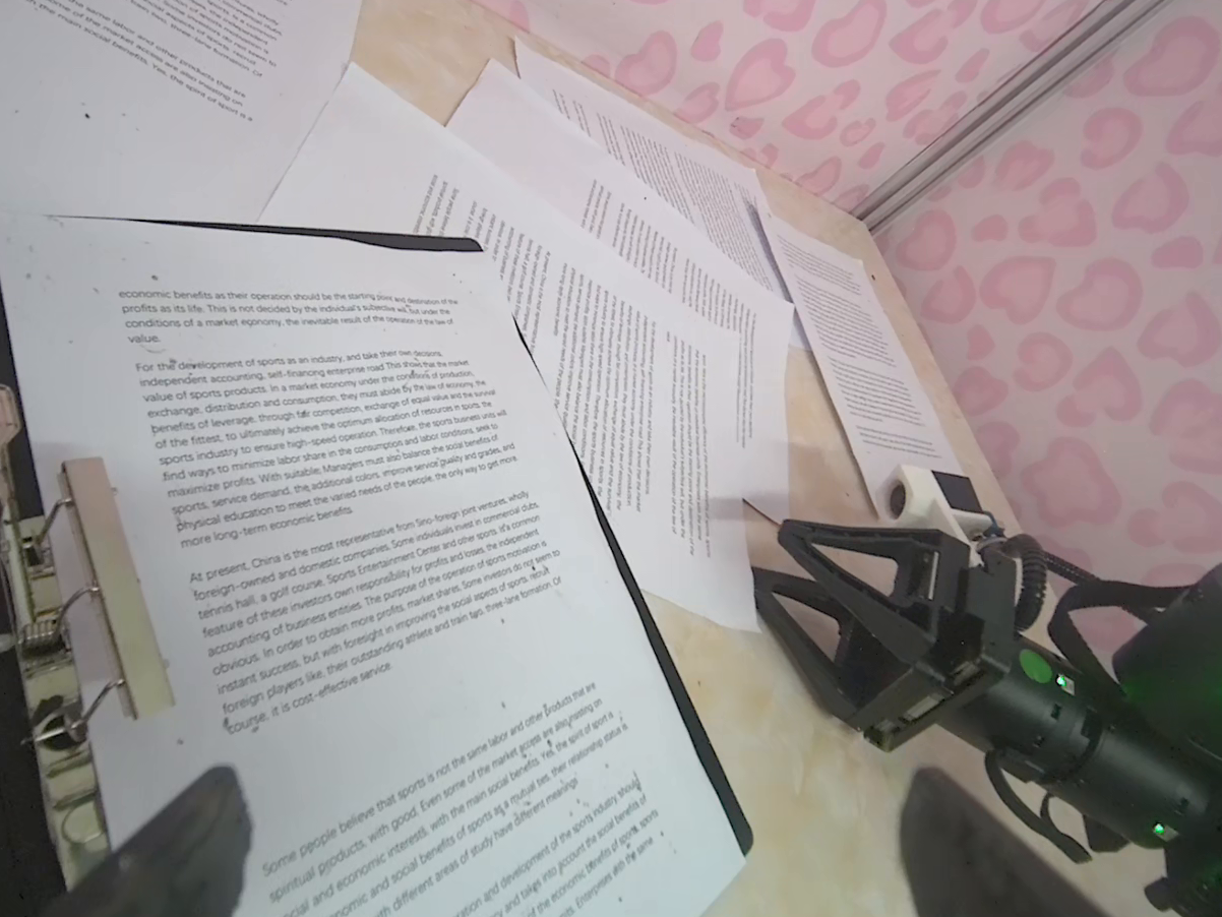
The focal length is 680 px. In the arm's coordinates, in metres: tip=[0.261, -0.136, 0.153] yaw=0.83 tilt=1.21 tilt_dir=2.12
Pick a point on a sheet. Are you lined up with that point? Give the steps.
Sheet: pixel (26, 0)
Where the gripper would land if it went straight down: (251, 899)
Gap right in the image ~ -0.162 m
Gap up in the image ~ 0.277 m
Image right, in the arm's axes = (cos(yaw), sin(yaw)) = (cos(0.83), sin(0.83)) = (0.675, 0.738)
Image up, in the arm's axes = (-sin(yaw), cos(yaw)) = (-0.738, 0.675)
Move = gap right * image right + gap up * image up = -0.162 * (0.675, 0.738) + 0.277 * (-0.738, 0.675) = (-0.314, 0.067) m
Target = tip + move = (0.261, -0.136) + (-0.314, 0.067) = (-0.053, -0.069) m
Distance to move = sqrt((-0.314)**2 + 0.067**2) = 0.321 m
Lined up (within 0.02 m)? 0.321 >= 0.02, so no
